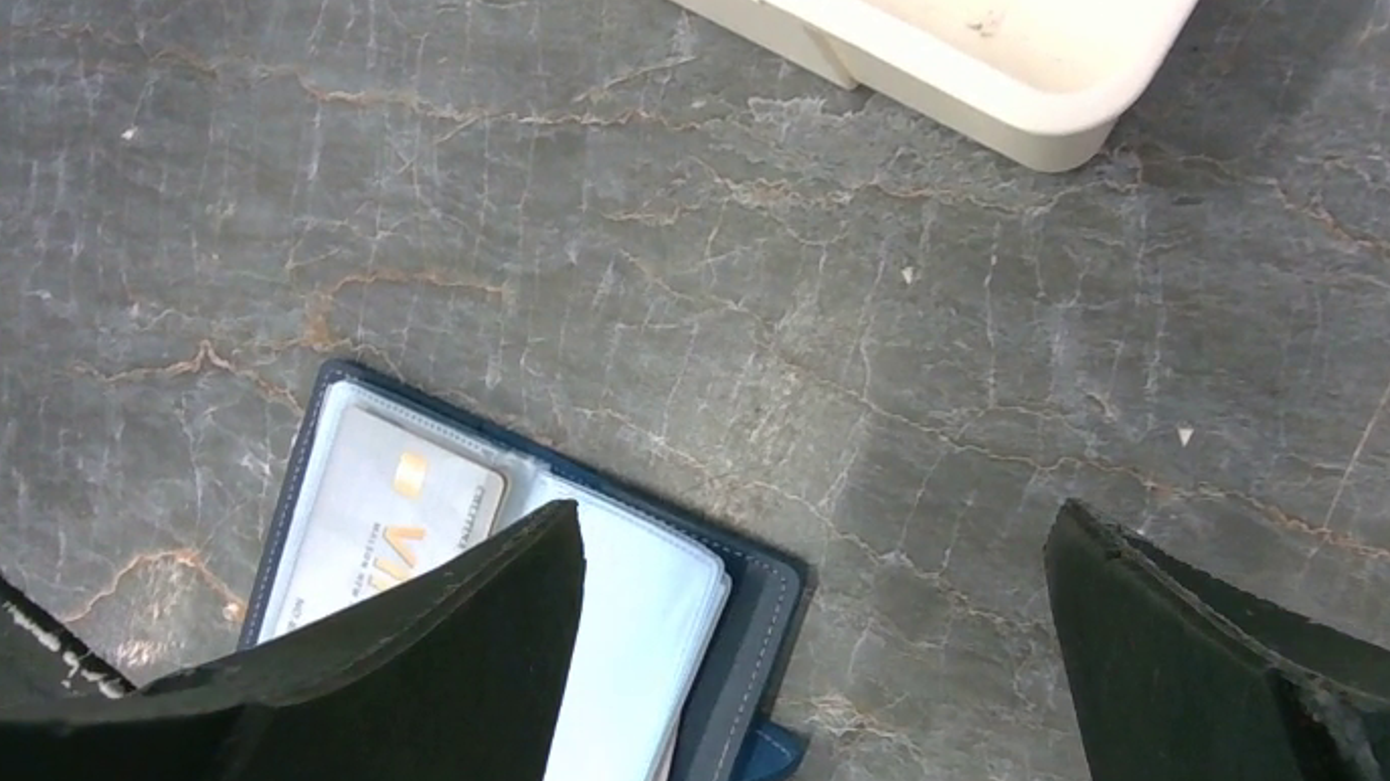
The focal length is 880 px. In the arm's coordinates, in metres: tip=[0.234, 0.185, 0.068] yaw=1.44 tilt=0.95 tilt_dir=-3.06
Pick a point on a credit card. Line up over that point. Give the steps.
Credit card: at (407, 496)
Where the gripper would land: (893, 496)
Error right in the image ≈ -0.131 m
Error up in the image ≈ -0.001 m
Image right, in the arm's axes = (cos(yaw), sin(yaw)) = (cos(1.44), sin(1.44)) = (0.130, 0.991)
Image up, in the arm's axes = (-sin(yaw), cos(yaw)) = (-0.991, 0.130)
Move = error right × image right + error up × image up = -0.131 × (0.130, 0.991) + (-0.001) × (-0.991, 0.130) = (-0.016, -0.130) m
Goal = tip + move = (0.234, 0.185) + (-0.016, -0.130) = (0.218, 0.055) m
Distance to move = √((-0.016)² + (-0.130)²) = 0.131 m
Lined up already (within 0.02 m)? 0.131 ≥ 0.02, so no
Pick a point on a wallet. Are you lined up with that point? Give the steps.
Wallet: at (680, 753)
Where the gripper would land: (893, 496)
Error right in the image ≈ -0.051 m
Error up in the image ≈ -0.063 m
Image right, in the arm's axes = (cos(yaw), sin(yaw)) = (cos(1.44), sin(1.44)) = (0.130, 0.991)
Image up, in the arm's axes = (-sin(yaw), cos(yaw)) = (-0.991, 0.130)
Move = error right × image right + error up × image up = -0.051 × (0.130, 0.991) + (-0.063) × (-0.991, 0.130) = (0.056, -0.059) m
Goal = tip + move = (0.234, 0.185) + (0.056, -0.059) = (0.290, 0.126) m
Distance to move = √(0.056² + (-0.059)²) = 0.081 m
Lined up (within 0.02 m)? 0.081 ≥ 0.02, so no
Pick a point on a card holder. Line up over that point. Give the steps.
Card holder: at (735, 753)
Where the gripper would land: (893, 496)
Error right in the image ≈ -0.038 m
Error up in the image ≈ -0.063 m
Image right, in the arm's axes = (cos(yaw), sin(yaw)) = (cos(1.44), sin(1.44)) = (0.130, 0.991)
Image up, in the arm's axes = (-sin(yaw), cos(yaw)) = (-0.991, 0.130)
Move = error right × image right + error up × image up = -0.038 × (0.130, 0.991) + (-0.063) × (-0.991, 0.130) = (0.057, -0.046) m
Goal = tip + move = (0.234, 0.185) + (0.057, -0.046) = (0.291, 0.139) m
Distance to move = √(0.057² + (-0.046)²) = 0.073 m
Lined up already (within 0.02 m)? 0.073 ≥ 0.02, so no
